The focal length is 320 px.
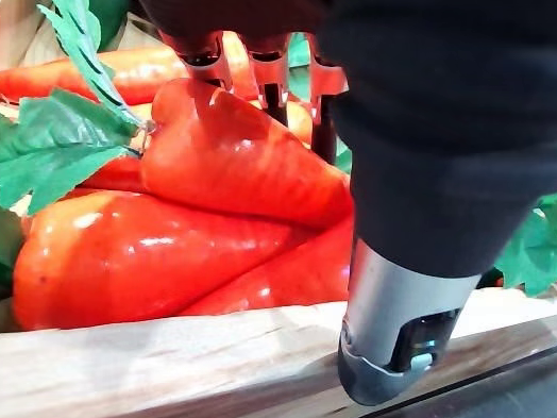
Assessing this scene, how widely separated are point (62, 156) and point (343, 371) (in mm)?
119

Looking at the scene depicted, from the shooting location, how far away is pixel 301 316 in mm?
104

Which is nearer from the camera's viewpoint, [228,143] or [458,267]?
[458,267]

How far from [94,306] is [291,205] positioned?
7.3 cm

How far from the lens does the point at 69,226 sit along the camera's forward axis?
0.378 feet

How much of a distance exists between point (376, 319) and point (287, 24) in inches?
2.67

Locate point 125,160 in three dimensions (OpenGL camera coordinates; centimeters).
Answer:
(-5.6, 1.8, -12.6)

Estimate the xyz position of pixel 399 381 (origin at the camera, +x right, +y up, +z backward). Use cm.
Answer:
(3.0, -4.2, -7.6)

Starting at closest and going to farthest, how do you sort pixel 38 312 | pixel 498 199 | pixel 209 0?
pixel 498 199, pixel 209 0, pixel 38 312

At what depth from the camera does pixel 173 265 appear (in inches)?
4.49

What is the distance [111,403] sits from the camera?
75 mm

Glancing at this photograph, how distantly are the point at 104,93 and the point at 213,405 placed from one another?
123mm

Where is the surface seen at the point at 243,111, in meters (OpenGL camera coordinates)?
(-0.013, 0.037, -0.122)

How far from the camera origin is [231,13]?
7.6 centimetres

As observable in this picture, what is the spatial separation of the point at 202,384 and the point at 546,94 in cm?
8.9

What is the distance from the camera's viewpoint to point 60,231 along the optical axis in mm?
114

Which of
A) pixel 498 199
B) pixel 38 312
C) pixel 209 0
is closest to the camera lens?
pixel 498 199

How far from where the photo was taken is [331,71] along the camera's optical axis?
0.408 feet

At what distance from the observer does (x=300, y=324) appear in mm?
101

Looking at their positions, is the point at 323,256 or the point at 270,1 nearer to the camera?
the point at 270,1

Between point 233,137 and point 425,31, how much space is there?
8.4 cm

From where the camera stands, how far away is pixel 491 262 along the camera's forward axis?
63 mm

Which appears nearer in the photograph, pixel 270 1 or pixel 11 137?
pixel 270 1
